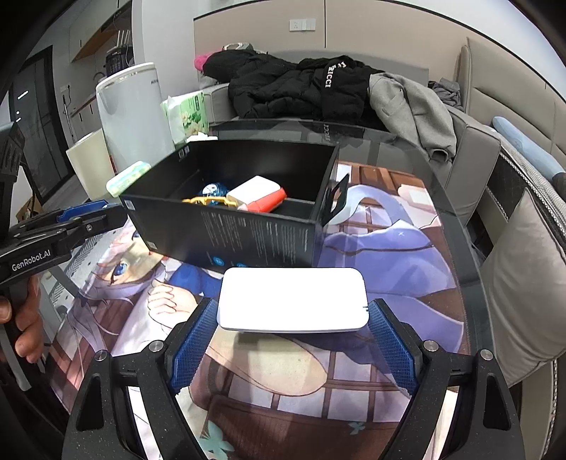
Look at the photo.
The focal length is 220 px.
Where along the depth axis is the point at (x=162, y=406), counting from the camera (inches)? It's 1.6 in away.
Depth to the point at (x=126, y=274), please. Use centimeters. The point at (x=126, y=274) sits about 17.6 cm away.
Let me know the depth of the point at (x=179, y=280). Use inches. About 6.8 in.
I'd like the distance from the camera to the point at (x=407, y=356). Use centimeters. Approximately 6.4 cm.
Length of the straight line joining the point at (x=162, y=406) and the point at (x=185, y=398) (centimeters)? It comes to 9.4 cm.
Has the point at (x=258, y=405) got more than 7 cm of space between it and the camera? Yep.
